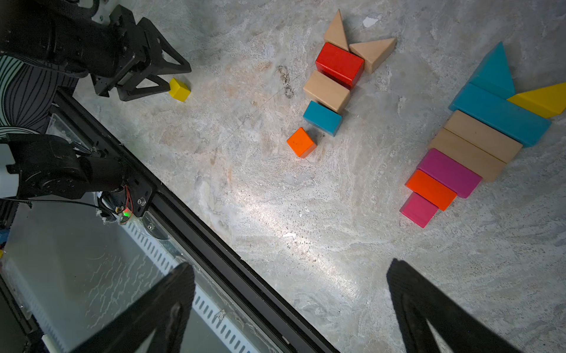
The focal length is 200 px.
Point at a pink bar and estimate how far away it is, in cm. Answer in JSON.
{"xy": [448, 173], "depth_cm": 24.3}
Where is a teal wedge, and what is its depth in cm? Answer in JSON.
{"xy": [494, 72], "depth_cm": 22.4}
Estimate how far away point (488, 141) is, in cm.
23.3
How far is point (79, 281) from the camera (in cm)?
45.4
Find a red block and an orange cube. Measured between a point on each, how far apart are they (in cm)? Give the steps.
Red block: at (339, 64), depth ≈ 27.6 cm
Orange cube: at (301, 142), depth ≈ 29.2 cm
Offset in the image plane ≈ 11.1 cm
Depth offset = 29.2 - 27.6 = 1.6 cm
Total distance = √(offset in the image plane² + depth offset²) = √(11.1² + 1.6²) = 11.2 cm
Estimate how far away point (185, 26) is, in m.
0.387
